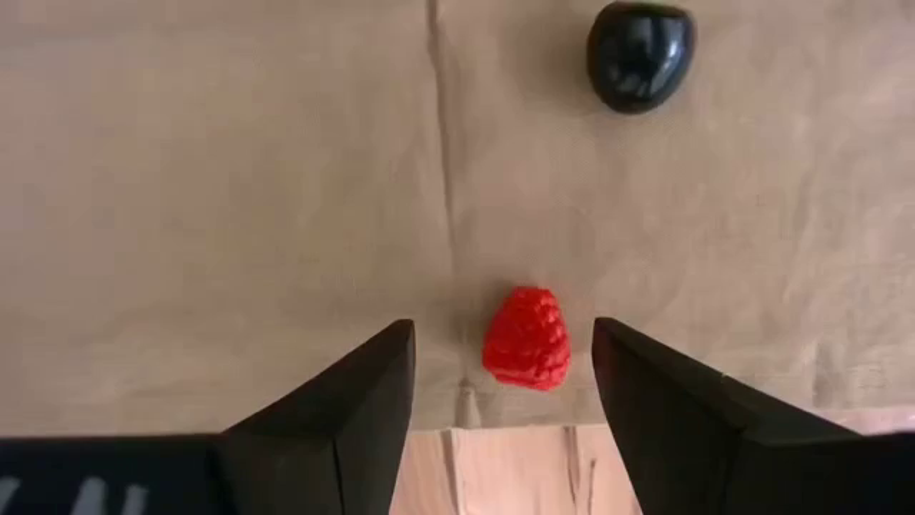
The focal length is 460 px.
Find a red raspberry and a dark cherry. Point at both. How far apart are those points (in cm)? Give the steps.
Red raspberry: at (525, 351), depth ≈ 12.0 cm
Dark cherry: at (644, 33), depth ≈ 10.3 cm
Difference in the image plane ≈ 7.8 cm
Depth difference = 12.0 − 10.3 = 1.7 cm
Total distance = √(difference in the image plane² + depth difference²) = √(7.8² + 1.7²) = 8.0 cm
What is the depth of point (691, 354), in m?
0.14
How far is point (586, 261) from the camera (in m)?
0.13
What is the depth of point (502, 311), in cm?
12.7
